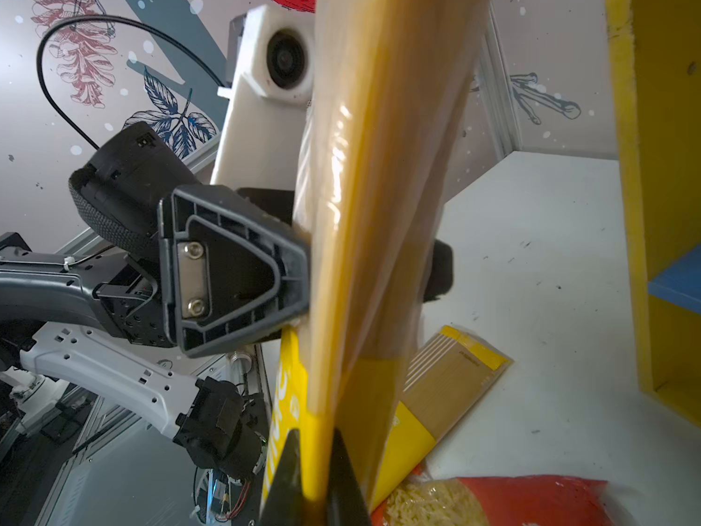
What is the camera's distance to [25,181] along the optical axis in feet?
1.590

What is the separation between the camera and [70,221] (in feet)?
1.737

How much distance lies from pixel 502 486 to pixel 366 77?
0.352 meters

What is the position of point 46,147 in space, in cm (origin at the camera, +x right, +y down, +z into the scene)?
(-52.4, -18.6, 48.1)

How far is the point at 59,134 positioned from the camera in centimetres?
48.3

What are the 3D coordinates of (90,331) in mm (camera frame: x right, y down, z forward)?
(-317, 79, 347)

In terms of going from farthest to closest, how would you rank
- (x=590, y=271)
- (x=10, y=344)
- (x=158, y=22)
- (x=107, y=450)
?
(x=107, y=450), (x=158, y=22), (x=590, y=271), (x=10, y=344)

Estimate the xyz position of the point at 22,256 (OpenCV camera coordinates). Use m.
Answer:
(-0.334, -0.006, 0.282)

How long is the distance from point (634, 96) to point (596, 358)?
10.94 inches

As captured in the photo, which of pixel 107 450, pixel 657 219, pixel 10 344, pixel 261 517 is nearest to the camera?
pixel 261 517

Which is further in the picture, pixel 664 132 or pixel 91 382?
pixel 91 382

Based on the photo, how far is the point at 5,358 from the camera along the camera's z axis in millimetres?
291

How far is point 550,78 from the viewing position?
0.641m

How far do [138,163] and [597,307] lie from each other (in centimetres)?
49.2

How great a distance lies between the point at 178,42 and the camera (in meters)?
0.504

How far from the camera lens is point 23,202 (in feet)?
1.613

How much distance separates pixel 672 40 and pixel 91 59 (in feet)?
2.261

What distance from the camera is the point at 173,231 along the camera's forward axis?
0.117m

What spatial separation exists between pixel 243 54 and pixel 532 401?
404 mm

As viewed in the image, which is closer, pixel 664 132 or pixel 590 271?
pixel 664 132

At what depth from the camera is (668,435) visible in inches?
11.99

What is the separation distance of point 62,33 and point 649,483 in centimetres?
87.7

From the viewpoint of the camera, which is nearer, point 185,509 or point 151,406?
point 151,406
